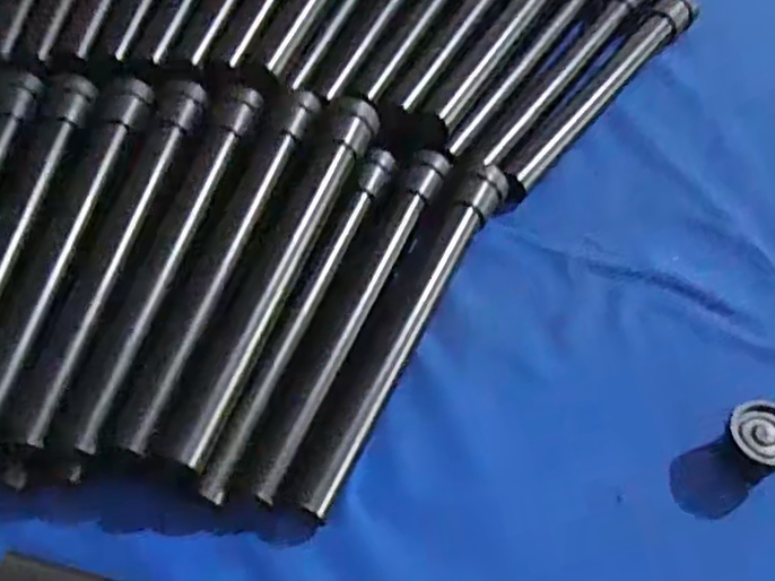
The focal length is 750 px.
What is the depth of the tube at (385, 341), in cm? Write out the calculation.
Opposite edges: (488, 164), (295, 509)
Actual size ≈ 23.1 cm
Apparent size = sqrt((488 - 295)^2 + (509 - 164)^2) = 395 px
Distance = focal length * actual size / apparent size = 750 * 23.1 / 395 = 43.9 cm
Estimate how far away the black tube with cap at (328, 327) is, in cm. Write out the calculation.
Opposite edges: (431, 150), (245, 499)
Actual size ≈ 23.4 cm
Apparent size = sqrt((431 - 245)^2 + (499 - 150)^2) = 395 px
Distance = focal length * actual size / apparent size = 750 * 23.4 / 395 = 44.4 cm
